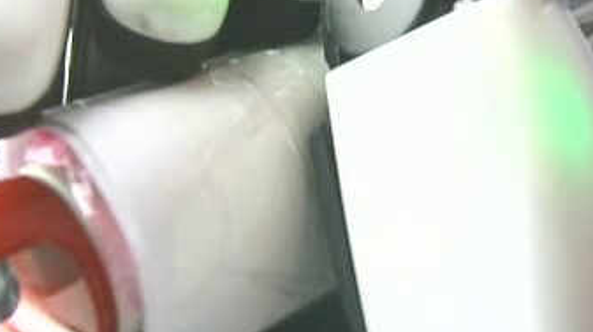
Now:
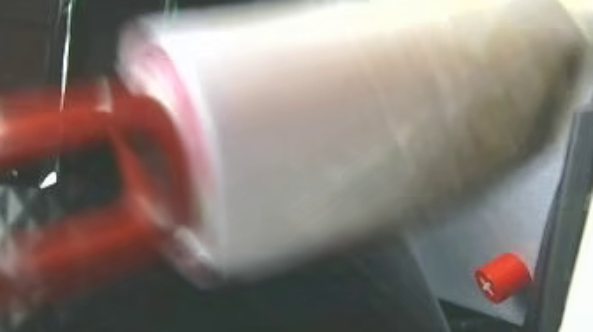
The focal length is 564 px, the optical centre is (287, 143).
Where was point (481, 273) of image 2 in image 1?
out of view
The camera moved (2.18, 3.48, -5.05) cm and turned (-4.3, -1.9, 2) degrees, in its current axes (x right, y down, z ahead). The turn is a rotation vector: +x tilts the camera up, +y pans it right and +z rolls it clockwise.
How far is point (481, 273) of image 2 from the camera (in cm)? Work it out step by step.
Match in image 1: out of view, so can't triangulate
Depth ≈ 43.2 cm
